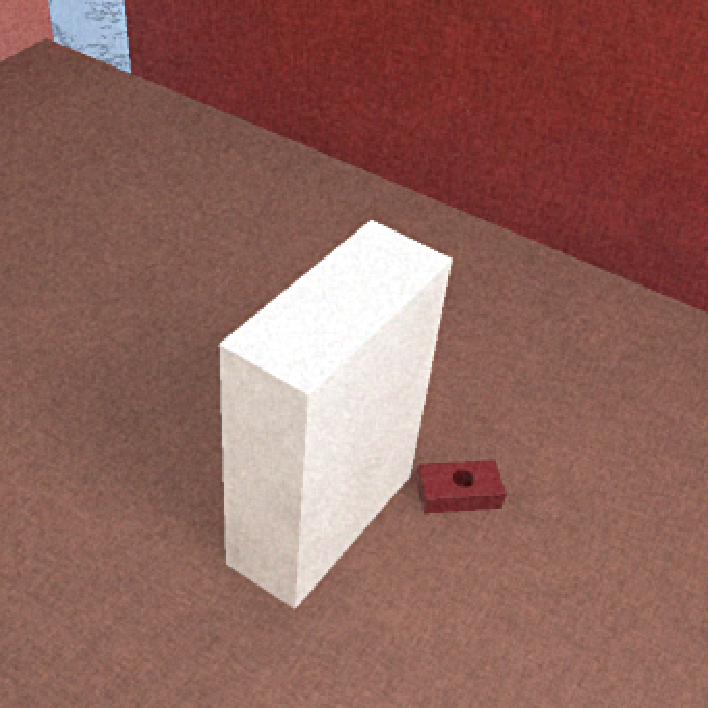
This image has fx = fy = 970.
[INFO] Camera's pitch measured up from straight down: 46 deg
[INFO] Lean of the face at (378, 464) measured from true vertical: 0 deg
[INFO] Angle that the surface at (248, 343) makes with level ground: 1 deg
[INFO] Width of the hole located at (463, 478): 1.8 centimetres
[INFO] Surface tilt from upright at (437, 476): 90 deg
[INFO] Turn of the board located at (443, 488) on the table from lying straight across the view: 8 deg
